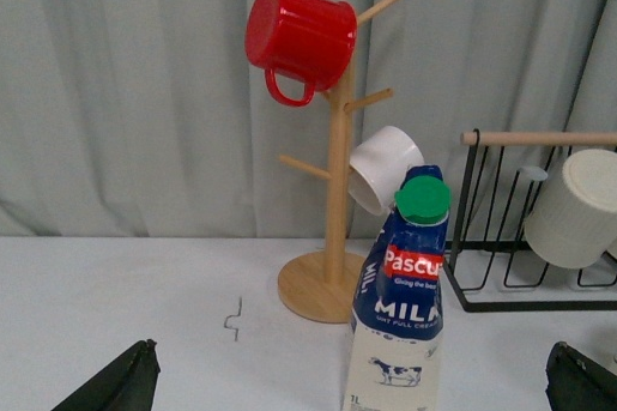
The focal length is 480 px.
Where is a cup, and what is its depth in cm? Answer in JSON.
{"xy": [301, 32], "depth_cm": 36.3}
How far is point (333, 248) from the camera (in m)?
0.510
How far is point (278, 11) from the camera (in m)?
0.355
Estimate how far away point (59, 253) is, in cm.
61.5
